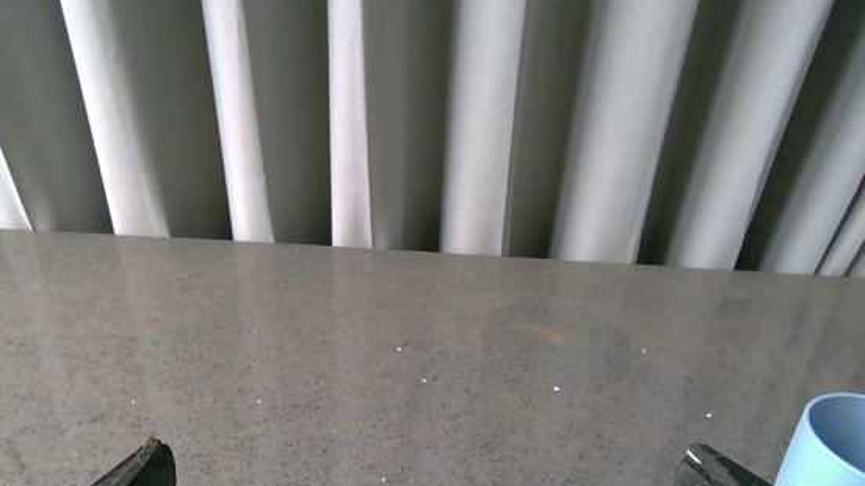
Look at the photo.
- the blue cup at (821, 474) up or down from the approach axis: Down
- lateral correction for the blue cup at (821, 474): Right
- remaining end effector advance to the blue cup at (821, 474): 156 millimeters
